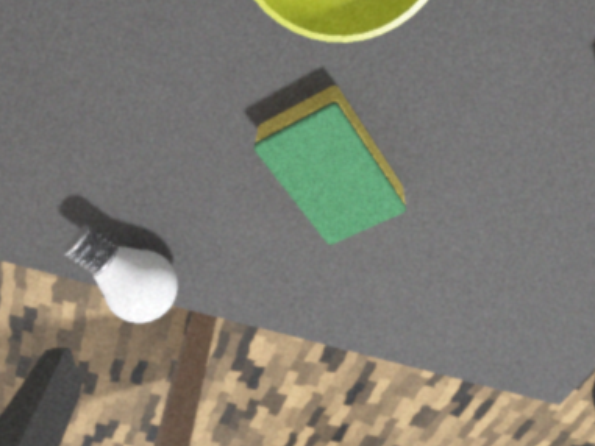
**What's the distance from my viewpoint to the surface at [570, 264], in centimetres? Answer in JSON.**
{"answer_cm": 46.5}

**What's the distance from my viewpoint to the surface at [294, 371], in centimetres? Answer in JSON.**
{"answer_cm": 197.0}

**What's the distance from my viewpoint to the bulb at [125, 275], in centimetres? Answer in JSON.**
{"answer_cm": 44.1}

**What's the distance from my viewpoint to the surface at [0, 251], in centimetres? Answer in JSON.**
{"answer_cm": 48.6}

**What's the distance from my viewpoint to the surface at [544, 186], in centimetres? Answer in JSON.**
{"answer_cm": 42.3}

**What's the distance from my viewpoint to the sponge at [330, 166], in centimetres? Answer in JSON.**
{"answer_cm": 39.0}

